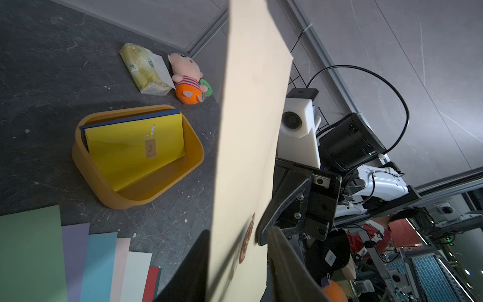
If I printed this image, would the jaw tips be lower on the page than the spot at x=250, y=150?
Yes.

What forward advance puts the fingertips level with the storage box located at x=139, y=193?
Approximately 18.6 centimeters.

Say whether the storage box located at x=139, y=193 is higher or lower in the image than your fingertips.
Higher.

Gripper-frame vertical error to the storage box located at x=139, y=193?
13.5 centimeters down.

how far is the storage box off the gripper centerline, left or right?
19.3 centimeters to the left.

